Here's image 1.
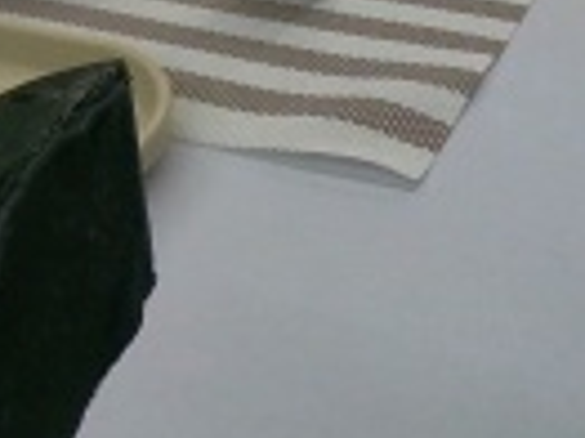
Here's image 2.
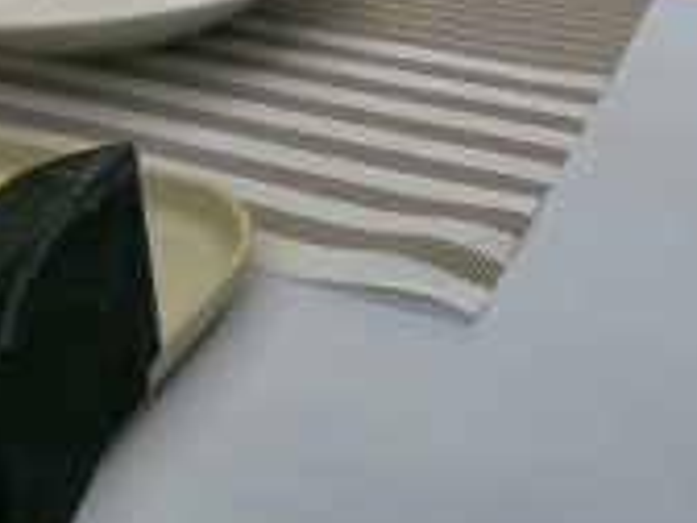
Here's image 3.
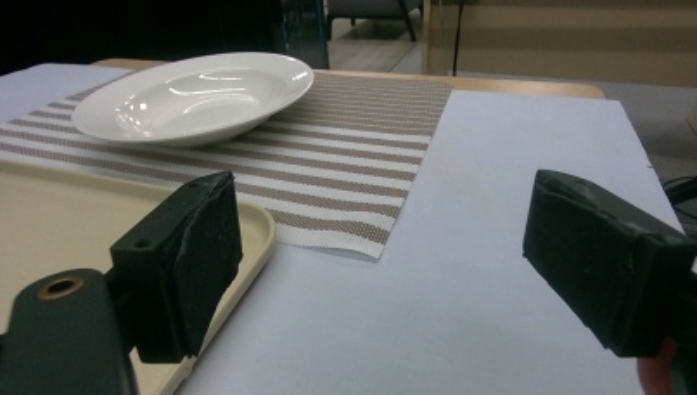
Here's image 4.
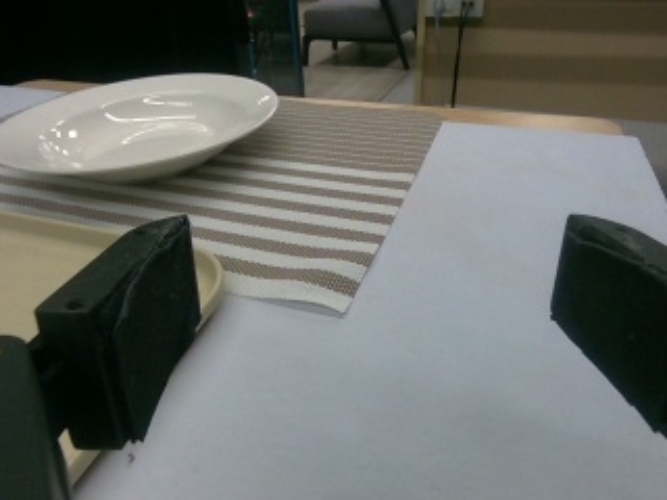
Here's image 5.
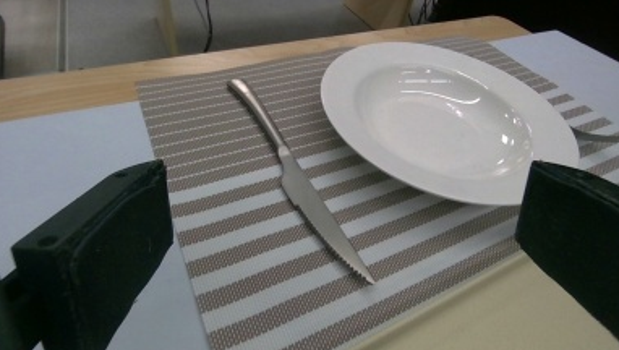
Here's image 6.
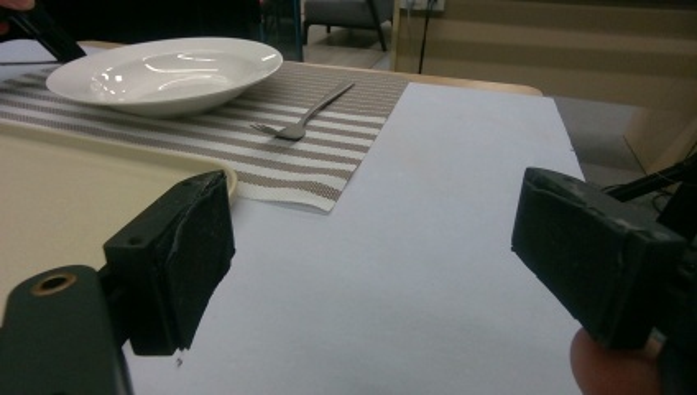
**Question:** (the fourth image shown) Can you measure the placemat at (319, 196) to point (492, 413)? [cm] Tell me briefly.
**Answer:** Straight line: 18.3 centimeters.

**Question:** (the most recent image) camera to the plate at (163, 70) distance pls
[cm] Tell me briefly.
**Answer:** About 40.8 centimeters.

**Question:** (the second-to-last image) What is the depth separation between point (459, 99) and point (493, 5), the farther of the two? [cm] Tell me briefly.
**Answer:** 84.8 centimeters farther.

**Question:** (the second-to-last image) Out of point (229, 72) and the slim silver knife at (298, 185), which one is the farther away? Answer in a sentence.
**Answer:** Point (229, 72) lies farther out.

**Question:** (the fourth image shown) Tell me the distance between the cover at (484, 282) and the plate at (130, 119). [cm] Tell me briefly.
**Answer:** Close to 34.7 centimeters.

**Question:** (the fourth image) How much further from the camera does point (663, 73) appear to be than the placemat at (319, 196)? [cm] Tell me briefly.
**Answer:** About 92.3 centimeters.

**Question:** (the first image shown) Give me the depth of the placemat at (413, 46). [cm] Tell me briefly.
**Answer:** 26.6 centimeters or so.

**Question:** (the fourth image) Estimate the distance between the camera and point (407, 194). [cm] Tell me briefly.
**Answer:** Maybe 30.1 centimeters.

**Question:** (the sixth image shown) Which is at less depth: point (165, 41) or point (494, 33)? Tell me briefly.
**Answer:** Point (165, 41).

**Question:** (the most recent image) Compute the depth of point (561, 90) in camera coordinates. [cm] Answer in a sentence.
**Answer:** I'd say 135.8 centimeters.

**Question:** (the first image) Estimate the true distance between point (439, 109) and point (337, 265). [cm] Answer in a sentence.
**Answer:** They're about 6.0 centimeters apart.

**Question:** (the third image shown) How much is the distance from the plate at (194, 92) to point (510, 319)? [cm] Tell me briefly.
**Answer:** Straight line: 38.1 centimeters.

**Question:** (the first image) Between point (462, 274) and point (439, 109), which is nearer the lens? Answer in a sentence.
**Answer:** Point (462, 274) is closest.

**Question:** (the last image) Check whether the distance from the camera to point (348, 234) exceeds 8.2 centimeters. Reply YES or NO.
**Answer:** YES.

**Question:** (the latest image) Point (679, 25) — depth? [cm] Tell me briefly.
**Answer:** Somewhere near 114.9 centimeters.

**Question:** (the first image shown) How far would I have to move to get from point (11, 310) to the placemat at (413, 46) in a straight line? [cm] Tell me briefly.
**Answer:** Straight line: 20.3 centimeters.

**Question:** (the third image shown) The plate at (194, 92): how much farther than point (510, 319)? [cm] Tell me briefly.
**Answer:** Roughly 24.1 centimeters.

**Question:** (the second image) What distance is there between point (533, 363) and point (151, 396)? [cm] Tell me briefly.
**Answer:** Just about 8.8 centimeters.

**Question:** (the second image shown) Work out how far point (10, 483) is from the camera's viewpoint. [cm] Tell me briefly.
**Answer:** Approximately 7.5 centimeters.

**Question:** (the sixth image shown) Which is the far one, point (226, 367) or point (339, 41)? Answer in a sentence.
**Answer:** Point (339, 41) is farther.

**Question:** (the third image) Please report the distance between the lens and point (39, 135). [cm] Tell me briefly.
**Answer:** 37.9 centimeters.

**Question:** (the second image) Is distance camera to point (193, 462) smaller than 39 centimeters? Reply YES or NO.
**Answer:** YES.

